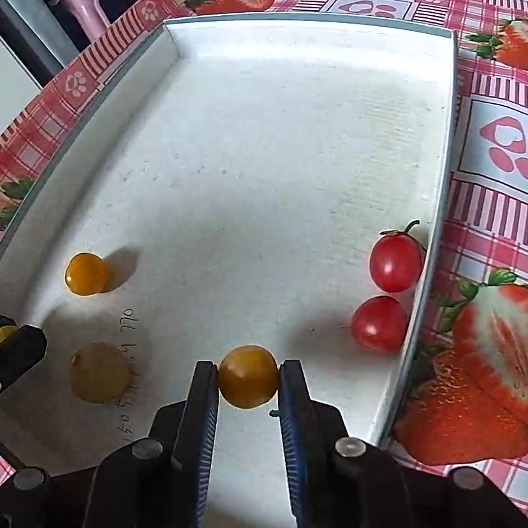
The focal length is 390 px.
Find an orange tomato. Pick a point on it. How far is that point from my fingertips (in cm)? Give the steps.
Where the fingertips would meet: pixel (248, 383), depth ≈ 12.9 cm
Orange tomato: pixel (248, 375), depth ≈ 11.7 cm
Forward = object depth − fingertip depth = 11.7 − 12.9 = -1.2 cm
Right of the fingertips ≈ 0.0 cm
Down from the fingertips ≈ -0.6 cm
Distance = √(forward² + right² + down²) = √((-1.2)² + 0.0² + (-0.6)²) = 1.3 cm
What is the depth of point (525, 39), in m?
0.198
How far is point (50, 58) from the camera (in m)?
1.011
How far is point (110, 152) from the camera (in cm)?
24.3
